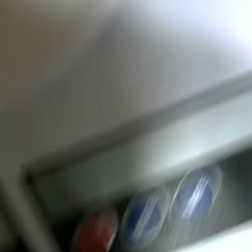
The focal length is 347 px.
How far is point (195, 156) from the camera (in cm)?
8.9
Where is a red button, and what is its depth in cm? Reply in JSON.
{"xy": [92, 234], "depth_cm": 9.1}
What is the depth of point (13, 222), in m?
0.088
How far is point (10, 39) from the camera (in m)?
0.084
